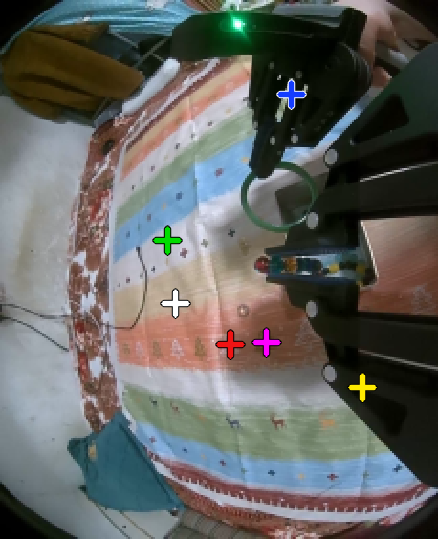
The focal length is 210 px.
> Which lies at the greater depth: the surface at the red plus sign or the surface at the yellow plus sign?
surface at the red plus sign
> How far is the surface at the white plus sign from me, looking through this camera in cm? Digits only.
41.6
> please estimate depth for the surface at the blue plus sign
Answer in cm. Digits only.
10.0
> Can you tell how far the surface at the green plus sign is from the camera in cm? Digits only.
45.9
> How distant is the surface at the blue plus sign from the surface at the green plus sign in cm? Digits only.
40.2
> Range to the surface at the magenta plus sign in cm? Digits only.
28.7
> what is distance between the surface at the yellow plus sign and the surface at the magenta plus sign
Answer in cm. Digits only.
25.3
